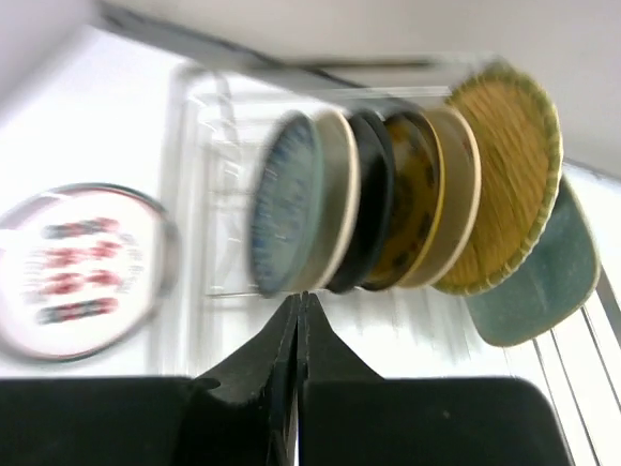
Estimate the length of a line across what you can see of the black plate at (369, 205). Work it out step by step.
Actual size ~ 12.2 cm
Opposite edges: (354, 286), (377, 114)
Apparent size = sqrt((377 - 354)**2 + (286 - 114)**2) = 174 px
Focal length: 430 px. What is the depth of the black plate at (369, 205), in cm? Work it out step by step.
Depth = focal length * actual size / apparent size = 430 * 12.2 / 174 = 30.1 cm
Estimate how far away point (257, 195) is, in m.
0.408
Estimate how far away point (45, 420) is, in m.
0.032
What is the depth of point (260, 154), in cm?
46.6
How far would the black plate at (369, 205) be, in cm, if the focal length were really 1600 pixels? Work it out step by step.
Depth = focal length * actual size / apparent size = 1600 * 12.2 / 174 = 112.2 cm
